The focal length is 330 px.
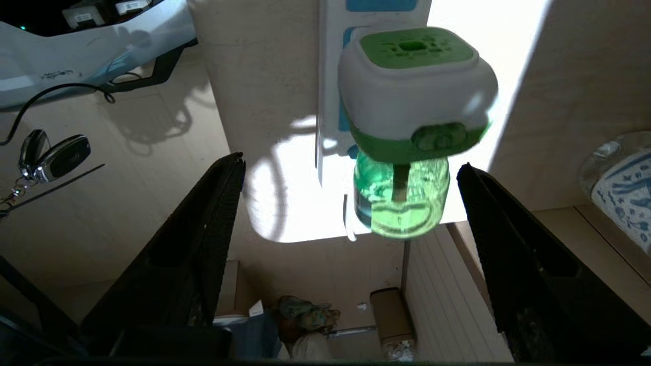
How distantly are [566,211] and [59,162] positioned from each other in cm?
47.4

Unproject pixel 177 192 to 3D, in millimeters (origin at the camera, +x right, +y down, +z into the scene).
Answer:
(-584, 31, 1279)

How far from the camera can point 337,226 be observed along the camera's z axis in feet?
0.936

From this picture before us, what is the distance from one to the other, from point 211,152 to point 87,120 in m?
0.397

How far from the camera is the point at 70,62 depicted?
68.0cm

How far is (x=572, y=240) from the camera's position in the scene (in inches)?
10.80

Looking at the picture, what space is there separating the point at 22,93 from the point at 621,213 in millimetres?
999

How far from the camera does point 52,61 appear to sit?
671 mm

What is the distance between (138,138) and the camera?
1.118 meters

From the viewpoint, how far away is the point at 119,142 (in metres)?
1.123

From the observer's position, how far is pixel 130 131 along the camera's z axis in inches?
43.35

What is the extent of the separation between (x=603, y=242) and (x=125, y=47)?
2.775 feet

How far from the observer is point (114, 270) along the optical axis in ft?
5.085

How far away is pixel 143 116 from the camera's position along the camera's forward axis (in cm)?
106.9

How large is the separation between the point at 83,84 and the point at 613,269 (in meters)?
0.908

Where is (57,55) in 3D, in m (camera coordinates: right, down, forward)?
(-0.552, -0.265, 0.669)

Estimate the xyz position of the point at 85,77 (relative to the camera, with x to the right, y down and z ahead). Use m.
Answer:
(-0.519, -0.231, 0.700)
